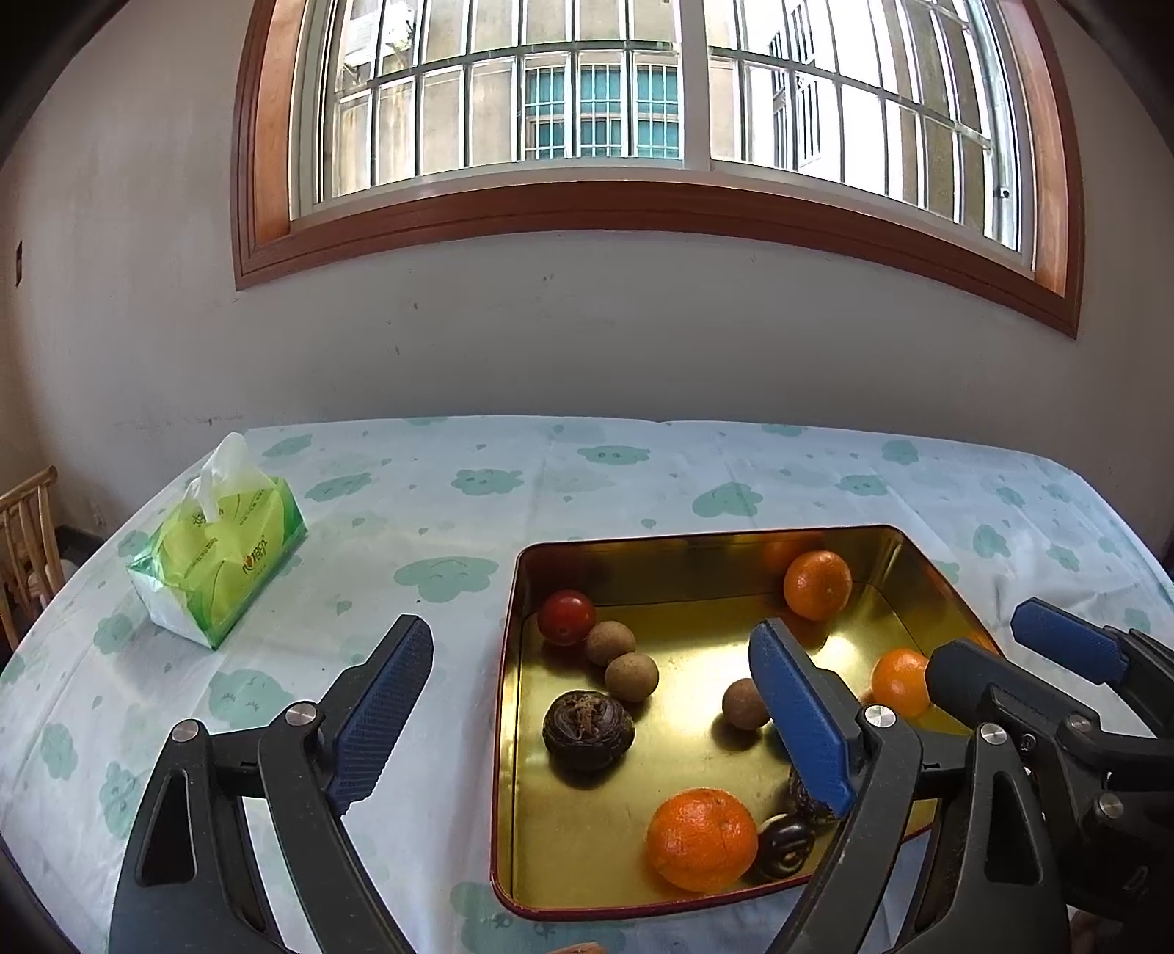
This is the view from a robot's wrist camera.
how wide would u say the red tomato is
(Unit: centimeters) 2.7
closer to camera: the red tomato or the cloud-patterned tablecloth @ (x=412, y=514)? red tomato
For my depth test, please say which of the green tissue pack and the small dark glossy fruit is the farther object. green tissue pack
